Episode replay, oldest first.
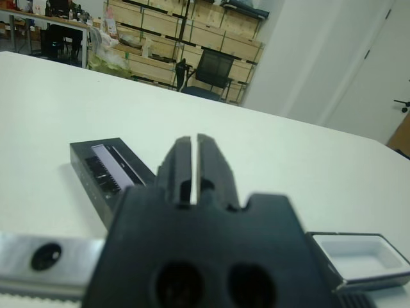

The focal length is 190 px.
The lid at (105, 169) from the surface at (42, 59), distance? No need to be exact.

59 centimetres

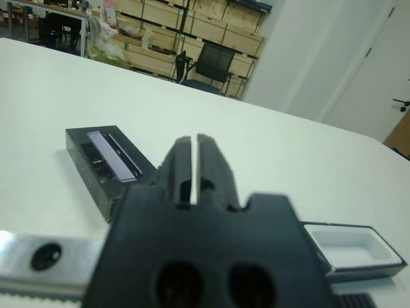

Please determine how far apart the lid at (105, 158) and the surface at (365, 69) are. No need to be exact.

333 centimetres

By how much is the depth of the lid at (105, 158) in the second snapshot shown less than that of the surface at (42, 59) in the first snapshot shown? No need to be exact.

37 centimetres

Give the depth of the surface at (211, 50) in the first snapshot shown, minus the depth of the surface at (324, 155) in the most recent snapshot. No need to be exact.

188 centimetres

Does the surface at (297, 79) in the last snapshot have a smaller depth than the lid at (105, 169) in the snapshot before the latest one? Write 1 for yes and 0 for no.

0

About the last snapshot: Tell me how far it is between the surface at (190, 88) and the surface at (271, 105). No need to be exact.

247 centimetres

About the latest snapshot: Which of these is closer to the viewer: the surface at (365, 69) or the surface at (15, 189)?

the surface at (15, 189)

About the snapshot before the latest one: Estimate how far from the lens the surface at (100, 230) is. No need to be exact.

15 centimetres

